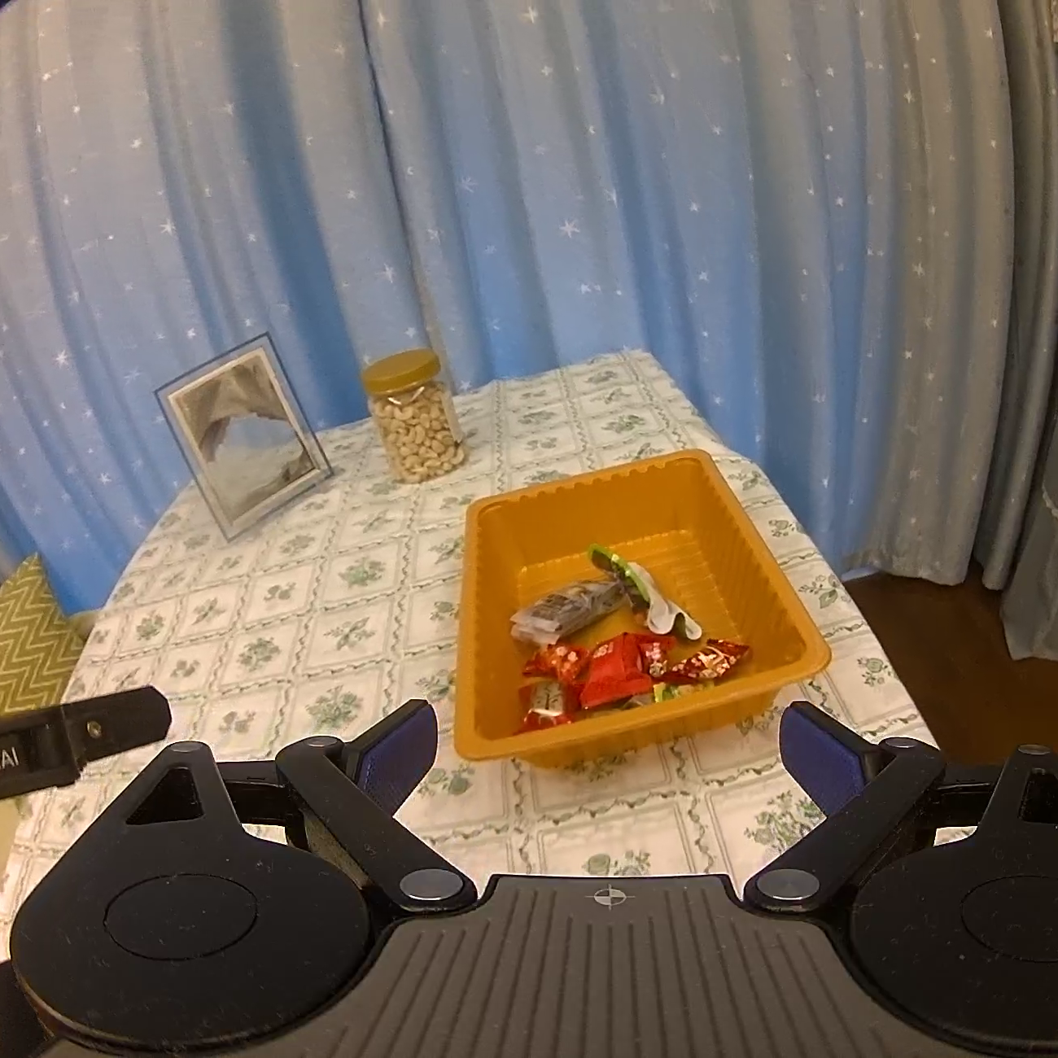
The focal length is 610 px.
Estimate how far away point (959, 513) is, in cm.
128.9
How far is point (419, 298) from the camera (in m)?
0.865
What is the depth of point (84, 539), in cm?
99.6
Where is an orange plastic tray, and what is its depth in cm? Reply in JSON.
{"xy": [666, 512], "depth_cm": 53.8}
